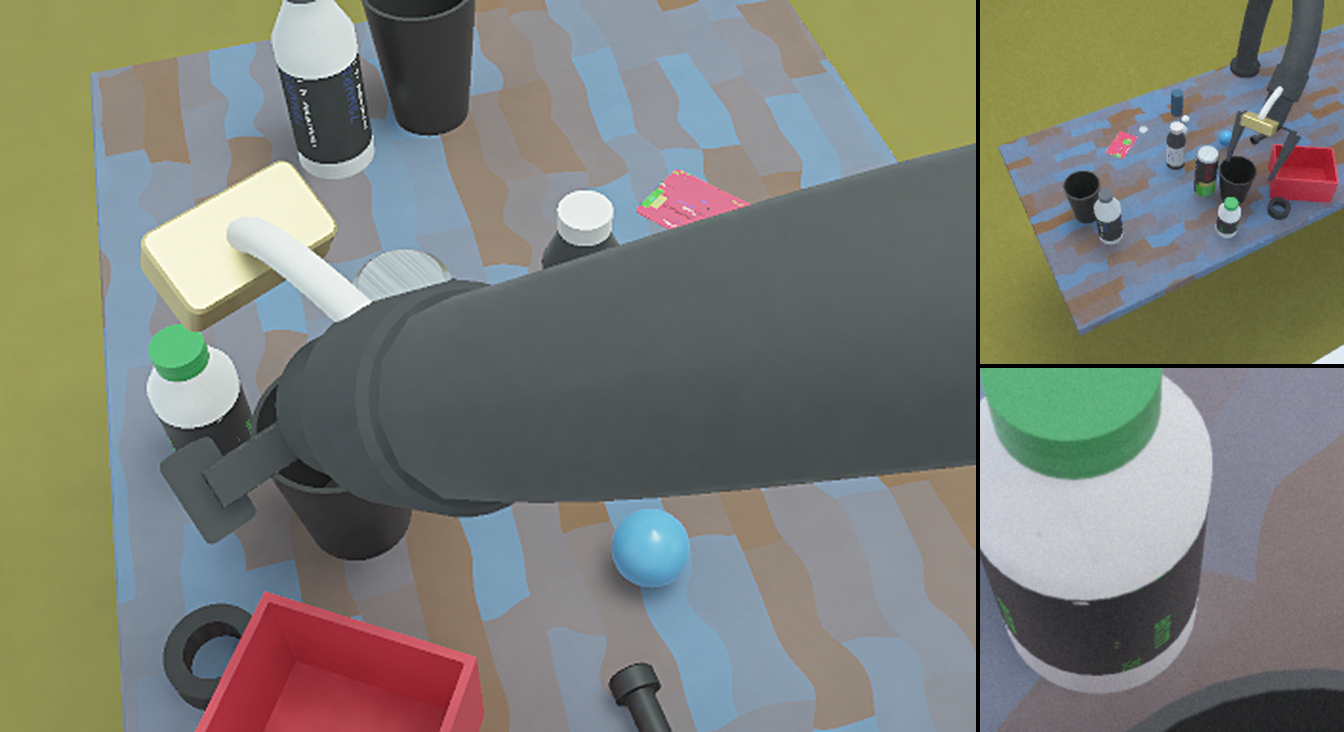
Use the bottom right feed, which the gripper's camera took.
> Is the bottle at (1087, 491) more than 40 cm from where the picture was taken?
nope
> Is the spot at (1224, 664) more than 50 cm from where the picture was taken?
nope
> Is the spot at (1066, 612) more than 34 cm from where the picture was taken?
nope
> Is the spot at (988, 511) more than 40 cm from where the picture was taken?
nope
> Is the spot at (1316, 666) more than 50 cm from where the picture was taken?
nope
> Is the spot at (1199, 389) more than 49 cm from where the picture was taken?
nope
